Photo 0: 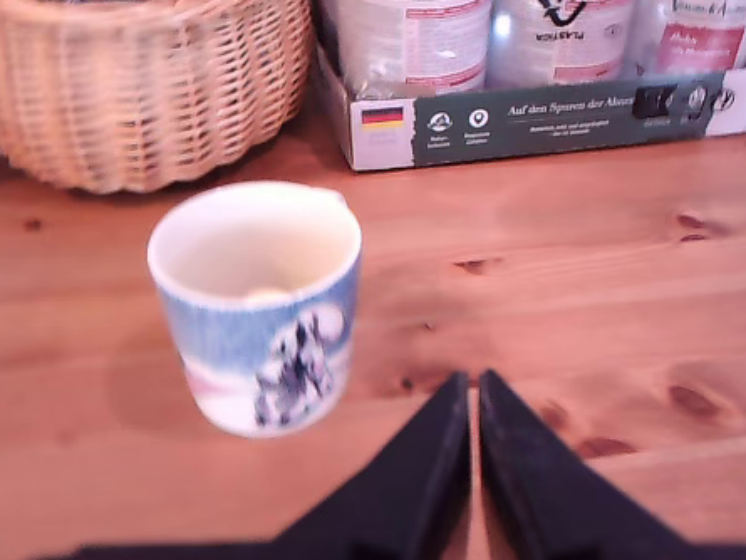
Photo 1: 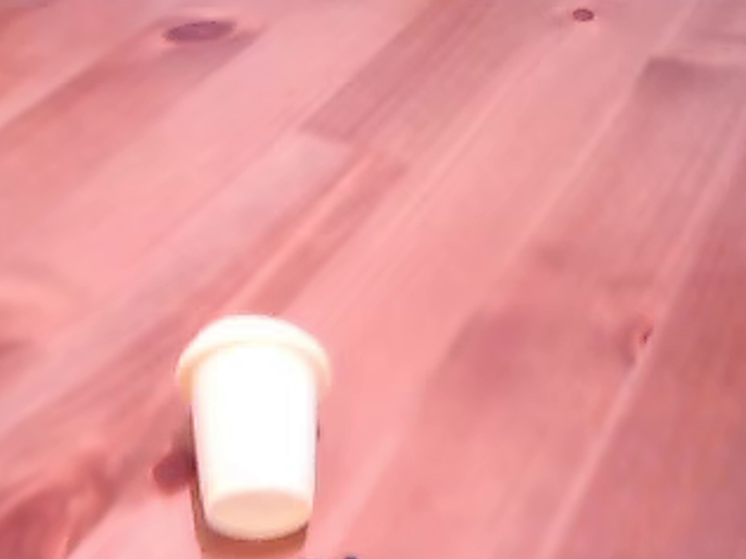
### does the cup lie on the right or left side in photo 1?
Left

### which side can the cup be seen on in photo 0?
Left

